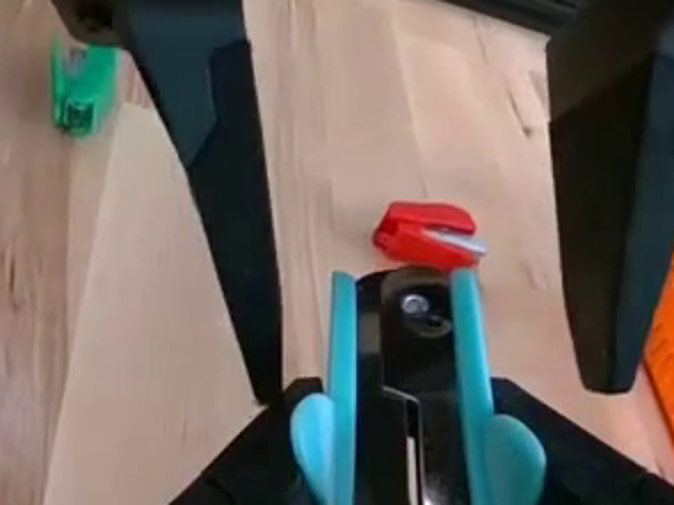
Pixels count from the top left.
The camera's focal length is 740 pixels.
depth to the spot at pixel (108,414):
21 cm
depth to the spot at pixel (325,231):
29 cm
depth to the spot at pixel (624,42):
12 cm
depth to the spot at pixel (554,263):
33 cm
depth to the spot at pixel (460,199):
34 cm
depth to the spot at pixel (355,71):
37 cm
